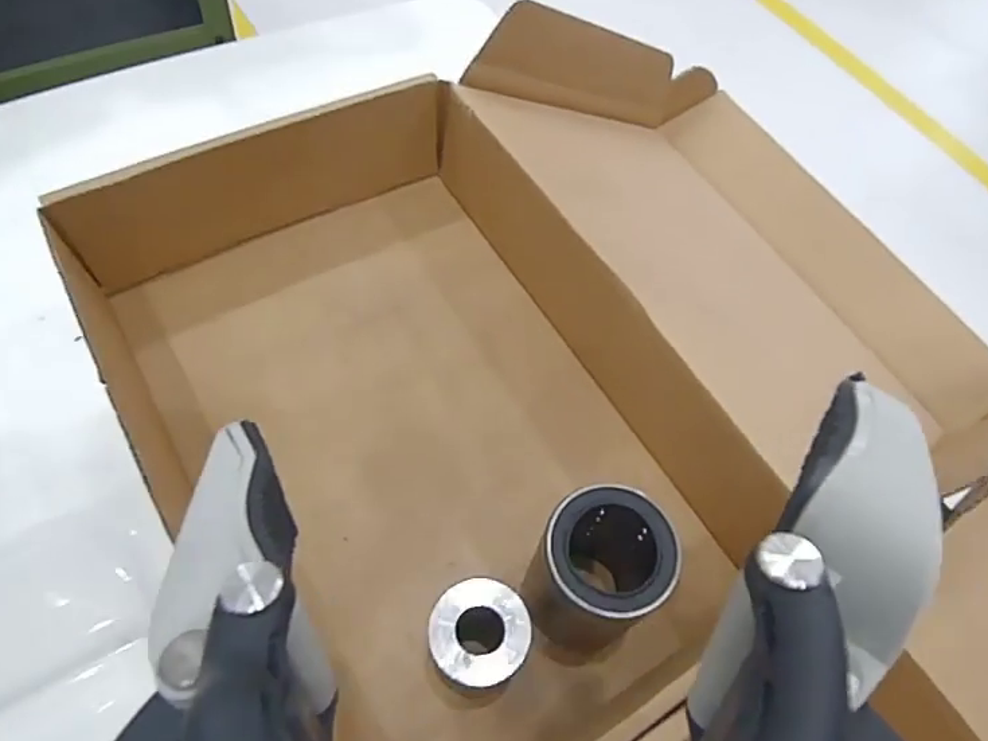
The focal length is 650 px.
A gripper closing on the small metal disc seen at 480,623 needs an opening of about 0.04m.
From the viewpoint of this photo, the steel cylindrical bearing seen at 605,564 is 0.27m away.
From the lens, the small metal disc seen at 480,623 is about 0.25m away.
